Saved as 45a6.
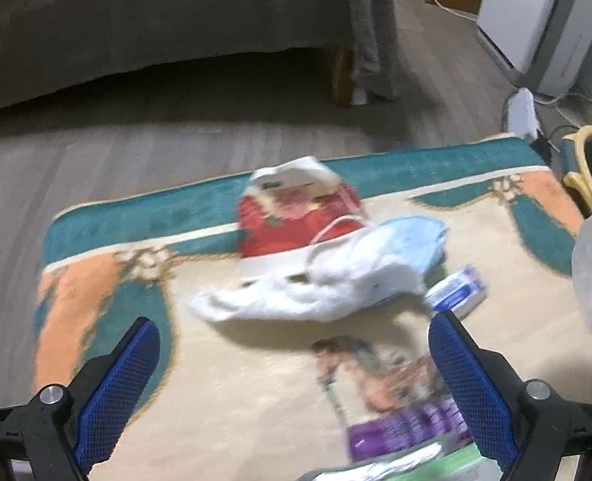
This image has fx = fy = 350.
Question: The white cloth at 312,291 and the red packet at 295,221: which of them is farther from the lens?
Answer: the red packet

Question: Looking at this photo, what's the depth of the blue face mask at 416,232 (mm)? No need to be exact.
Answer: 241 millimetres

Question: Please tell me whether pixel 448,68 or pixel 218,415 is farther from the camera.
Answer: pixel 448,68

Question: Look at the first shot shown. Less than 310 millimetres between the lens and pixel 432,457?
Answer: yes

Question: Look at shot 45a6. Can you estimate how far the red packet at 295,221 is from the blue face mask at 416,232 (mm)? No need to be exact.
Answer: 86 millimetres

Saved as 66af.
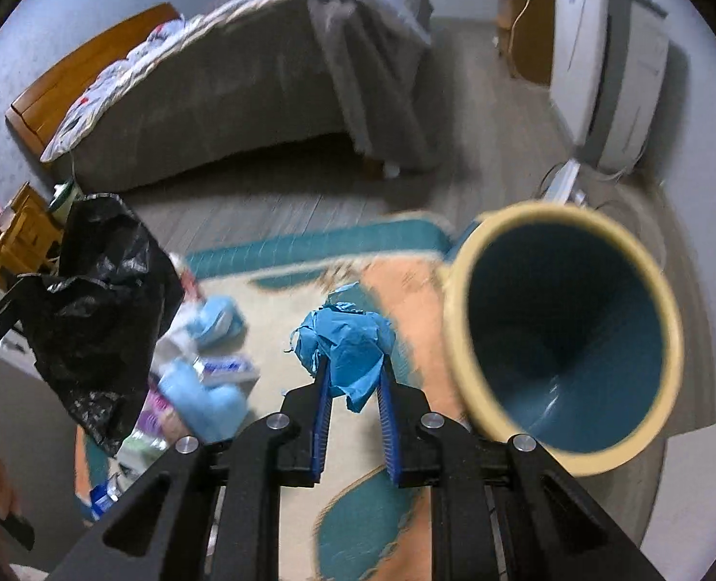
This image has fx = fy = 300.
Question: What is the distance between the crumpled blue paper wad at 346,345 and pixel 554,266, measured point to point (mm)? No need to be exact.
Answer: 304 millimetres

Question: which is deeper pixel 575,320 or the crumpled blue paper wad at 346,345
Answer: pixel 575,320

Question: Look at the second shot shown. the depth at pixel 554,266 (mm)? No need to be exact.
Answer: 293 millimetres

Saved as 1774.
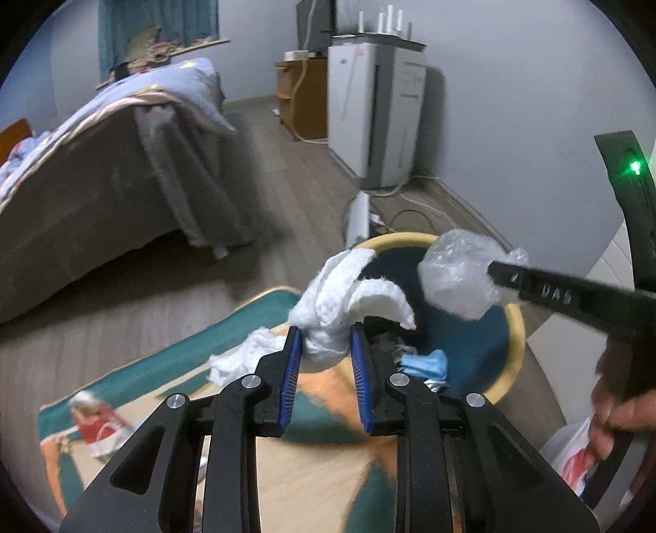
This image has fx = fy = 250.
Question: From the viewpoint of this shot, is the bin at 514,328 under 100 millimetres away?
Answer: no

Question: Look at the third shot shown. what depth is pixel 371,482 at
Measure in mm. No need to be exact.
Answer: 166 millimetres

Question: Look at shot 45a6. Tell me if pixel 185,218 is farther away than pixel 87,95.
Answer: no

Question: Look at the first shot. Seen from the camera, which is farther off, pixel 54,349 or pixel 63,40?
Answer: pixel 63,40

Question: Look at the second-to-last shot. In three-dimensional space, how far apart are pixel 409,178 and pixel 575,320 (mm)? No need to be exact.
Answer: 510 millimetres

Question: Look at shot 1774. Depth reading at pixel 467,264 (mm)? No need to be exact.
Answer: 170 millimetres

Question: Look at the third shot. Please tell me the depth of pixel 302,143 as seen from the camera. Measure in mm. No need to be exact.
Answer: 1288 millimetres

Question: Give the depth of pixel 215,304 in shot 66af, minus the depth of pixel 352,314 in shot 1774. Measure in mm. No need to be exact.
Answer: 158 millimetres

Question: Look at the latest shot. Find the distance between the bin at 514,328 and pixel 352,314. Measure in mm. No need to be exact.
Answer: 262 millimetres

